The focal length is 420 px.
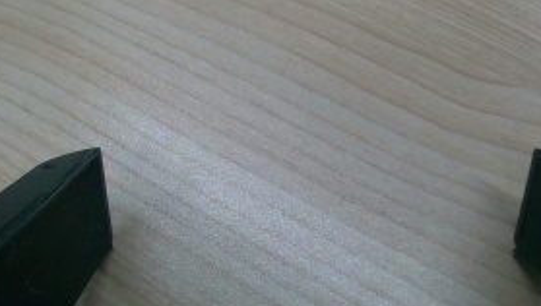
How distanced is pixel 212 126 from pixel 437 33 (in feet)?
0.286

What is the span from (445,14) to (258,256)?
11.0 cm

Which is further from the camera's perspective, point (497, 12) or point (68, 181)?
point (497, 12)

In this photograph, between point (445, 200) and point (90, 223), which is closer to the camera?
point (90, 223)

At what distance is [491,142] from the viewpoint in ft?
0.437

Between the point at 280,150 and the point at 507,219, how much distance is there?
7.1 centimetres

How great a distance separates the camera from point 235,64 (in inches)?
5.73

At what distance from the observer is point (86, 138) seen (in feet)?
0.447

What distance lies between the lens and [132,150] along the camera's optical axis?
0.134 metres

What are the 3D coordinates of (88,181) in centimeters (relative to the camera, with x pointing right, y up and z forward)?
(-3.6, -0.5, 8.3)

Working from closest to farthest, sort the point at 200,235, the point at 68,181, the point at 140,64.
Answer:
the point at 68,181 < the point at 200,235 < the point at 140,64

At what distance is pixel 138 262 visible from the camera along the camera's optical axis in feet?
0.396

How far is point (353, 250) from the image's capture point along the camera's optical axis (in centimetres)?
12.1

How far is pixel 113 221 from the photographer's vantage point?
0.125m

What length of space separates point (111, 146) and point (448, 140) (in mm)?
108

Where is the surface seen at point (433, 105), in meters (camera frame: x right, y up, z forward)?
(0.054, 0.016, 0.139)

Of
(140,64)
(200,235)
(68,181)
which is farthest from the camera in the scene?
(140,64)

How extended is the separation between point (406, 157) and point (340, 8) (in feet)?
0.203

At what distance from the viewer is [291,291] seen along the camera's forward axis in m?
0.118

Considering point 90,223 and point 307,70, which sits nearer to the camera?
point 90,223

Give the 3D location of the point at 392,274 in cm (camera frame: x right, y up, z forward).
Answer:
(3.4, -3.4, 11.9)

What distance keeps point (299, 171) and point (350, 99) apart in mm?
31

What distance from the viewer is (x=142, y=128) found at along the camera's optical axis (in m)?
0.137
